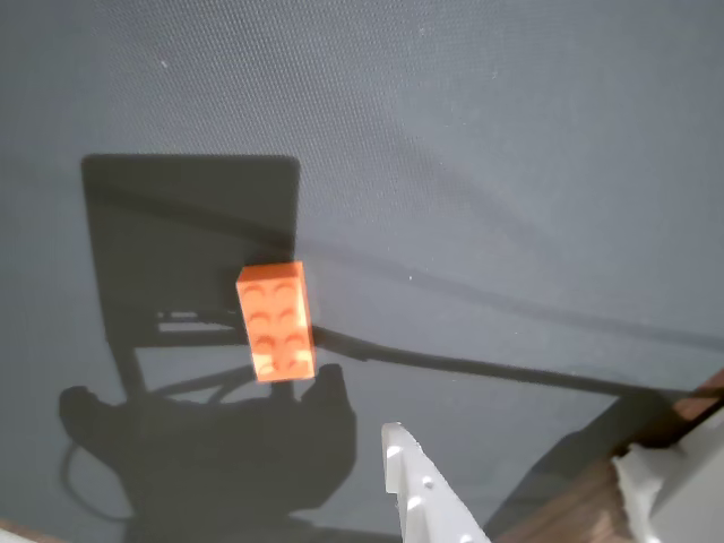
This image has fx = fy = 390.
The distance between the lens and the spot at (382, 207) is 10.8 centimetres.
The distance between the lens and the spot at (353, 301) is 12.0 centimetres.
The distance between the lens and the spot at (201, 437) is 14.3 centimetres.
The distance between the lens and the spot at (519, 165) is 10.3 centimetres.
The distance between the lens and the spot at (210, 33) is 9.3 centimetres.
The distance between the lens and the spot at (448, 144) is 10.1 centimetres.
